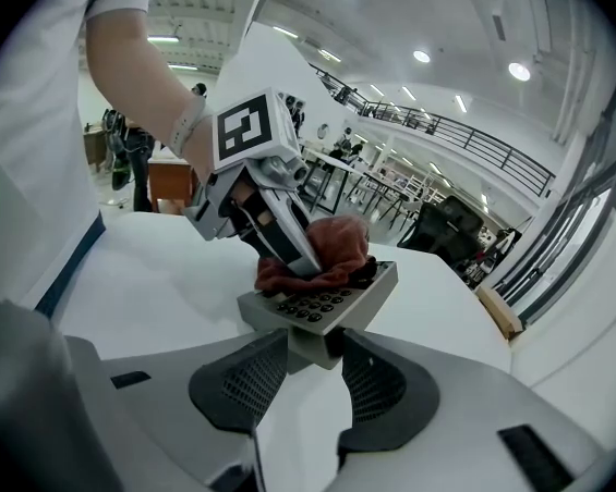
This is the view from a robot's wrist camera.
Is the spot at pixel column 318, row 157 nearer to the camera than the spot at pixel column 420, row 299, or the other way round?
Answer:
spot at pixel column 420, row 299
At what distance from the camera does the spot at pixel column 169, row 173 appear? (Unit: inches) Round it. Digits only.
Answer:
45
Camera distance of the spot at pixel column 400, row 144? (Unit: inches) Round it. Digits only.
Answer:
181
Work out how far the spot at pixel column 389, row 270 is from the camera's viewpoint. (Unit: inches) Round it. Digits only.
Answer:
6
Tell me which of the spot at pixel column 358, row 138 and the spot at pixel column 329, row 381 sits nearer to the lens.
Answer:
spot at pixel column 329, row 381
